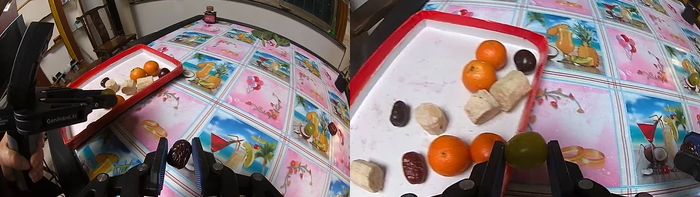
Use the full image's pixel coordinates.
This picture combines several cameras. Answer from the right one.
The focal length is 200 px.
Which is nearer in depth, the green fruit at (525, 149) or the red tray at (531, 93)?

Pretty sure it's the green fruit.

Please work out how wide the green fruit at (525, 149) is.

I'd say 2.4 cm.

